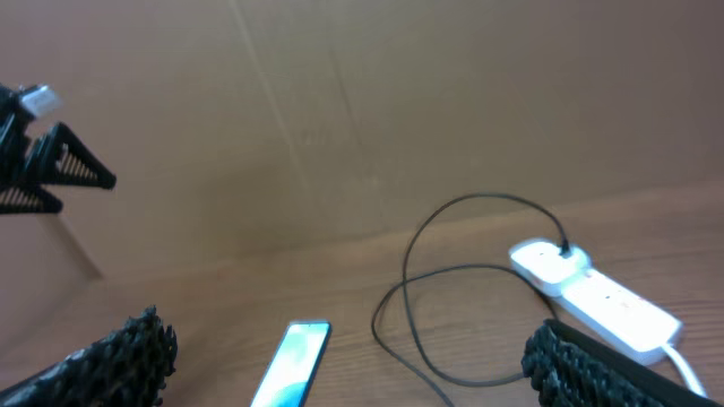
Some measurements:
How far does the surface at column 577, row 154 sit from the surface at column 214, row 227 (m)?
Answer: Just about 0.753 meters.
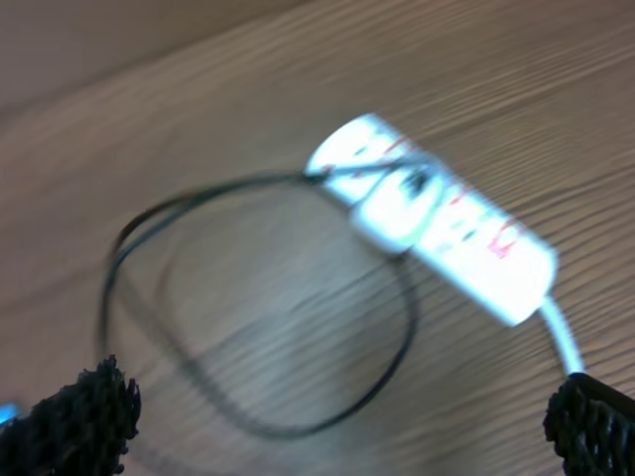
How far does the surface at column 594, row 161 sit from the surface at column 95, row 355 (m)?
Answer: Just about 0.440 meters.
